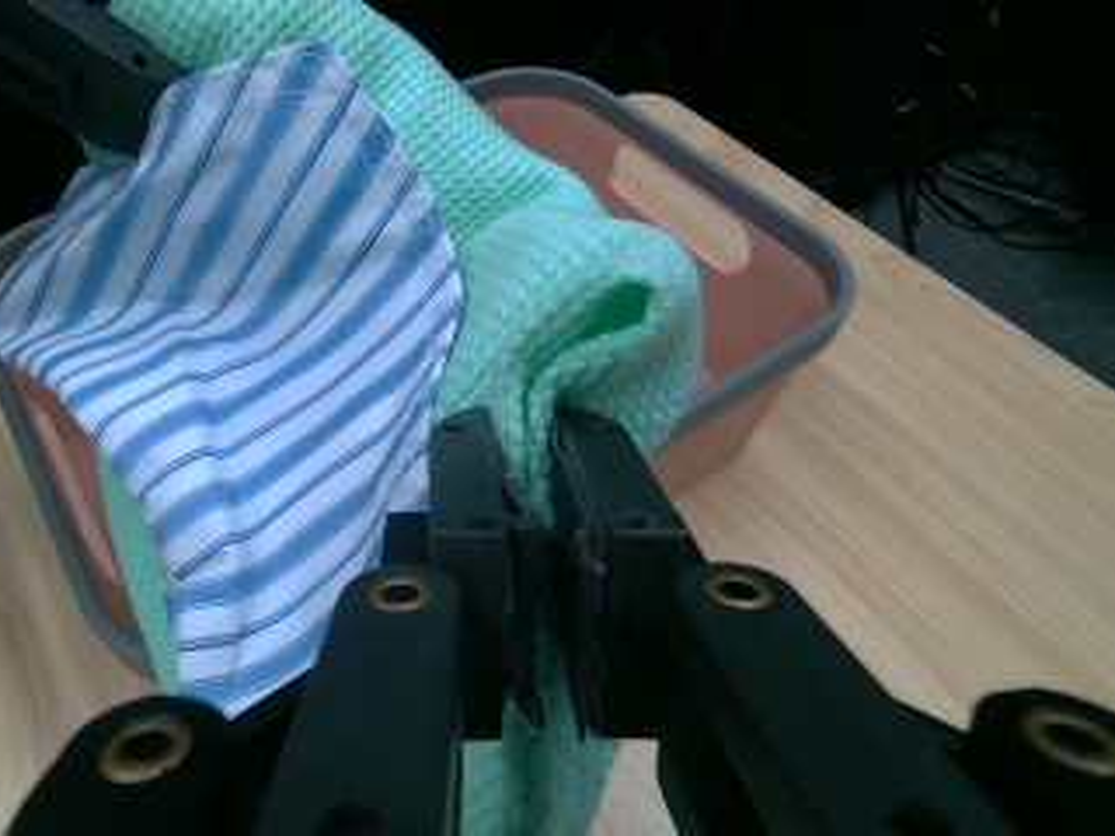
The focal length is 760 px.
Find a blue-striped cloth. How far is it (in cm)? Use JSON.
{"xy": [228, 301], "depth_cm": 14.1}
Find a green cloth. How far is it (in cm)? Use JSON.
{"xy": [580, 322], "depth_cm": 10.0}
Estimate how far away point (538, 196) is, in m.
0.13
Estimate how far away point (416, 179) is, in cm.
13.1
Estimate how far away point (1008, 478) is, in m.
0.32
